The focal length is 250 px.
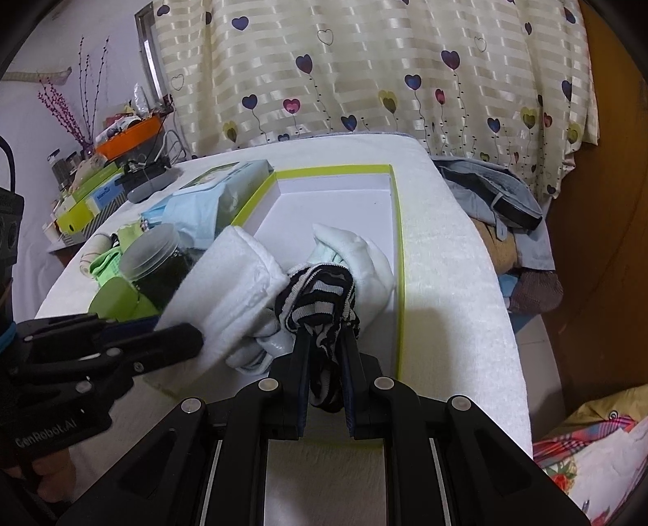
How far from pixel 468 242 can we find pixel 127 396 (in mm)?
336

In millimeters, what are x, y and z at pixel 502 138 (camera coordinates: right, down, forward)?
(553, -391, 564)

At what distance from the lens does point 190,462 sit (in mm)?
42

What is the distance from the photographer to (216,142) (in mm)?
666

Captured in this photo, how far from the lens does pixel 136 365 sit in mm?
82

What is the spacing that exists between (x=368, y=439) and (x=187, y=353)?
9.3cm

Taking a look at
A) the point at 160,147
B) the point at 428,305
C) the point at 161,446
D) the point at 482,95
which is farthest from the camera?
the point at 160,147

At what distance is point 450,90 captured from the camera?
1.798ft

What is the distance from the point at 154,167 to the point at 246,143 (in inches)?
11.74

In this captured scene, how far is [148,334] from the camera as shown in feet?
0.312

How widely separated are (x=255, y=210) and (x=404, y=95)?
0.586 metres

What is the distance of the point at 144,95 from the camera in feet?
2.049

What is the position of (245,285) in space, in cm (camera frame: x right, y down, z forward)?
(-3.8, 1.0, 11.7)

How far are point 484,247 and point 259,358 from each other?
0.692 feet

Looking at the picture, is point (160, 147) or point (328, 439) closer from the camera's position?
point (328, 439)

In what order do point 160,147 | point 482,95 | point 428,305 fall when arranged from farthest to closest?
point 160,147
point 482,95
point 428,305

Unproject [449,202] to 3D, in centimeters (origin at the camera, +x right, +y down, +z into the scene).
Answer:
(14.8, -7.2, 26.4)

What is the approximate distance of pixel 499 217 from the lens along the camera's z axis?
0.462 metres

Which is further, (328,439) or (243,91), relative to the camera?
(243,91)

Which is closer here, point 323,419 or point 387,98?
point 323,419

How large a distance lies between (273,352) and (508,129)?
0.861m

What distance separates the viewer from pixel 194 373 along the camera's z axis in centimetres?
11.4

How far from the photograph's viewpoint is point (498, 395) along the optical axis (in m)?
0.110
